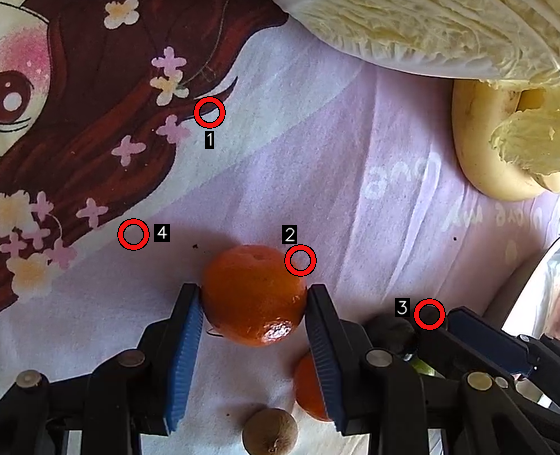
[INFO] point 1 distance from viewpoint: 14.4cm
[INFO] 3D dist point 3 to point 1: 18.2cm
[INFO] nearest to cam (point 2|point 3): point 2
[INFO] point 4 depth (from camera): 14.0cm
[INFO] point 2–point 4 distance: 8.4cm
